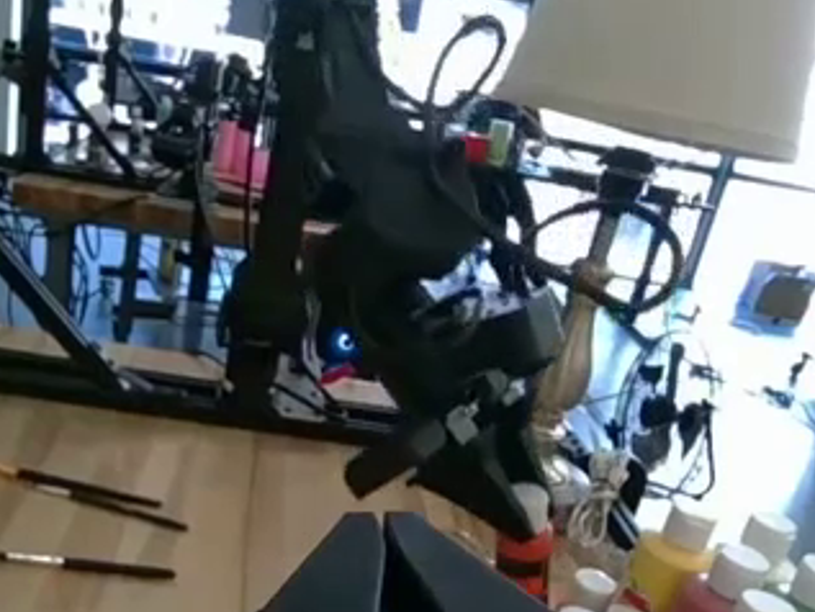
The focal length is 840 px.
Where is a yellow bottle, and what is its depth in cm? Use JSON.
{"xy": [672, 556], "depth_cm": 50.3}
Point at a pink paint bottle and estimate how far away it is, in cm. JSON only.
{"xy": [741, 569], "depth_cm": 45.5}
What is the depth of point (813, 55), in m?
0.617
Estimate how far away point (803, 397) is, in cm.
405.4
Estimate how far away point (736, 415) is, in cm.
382.4
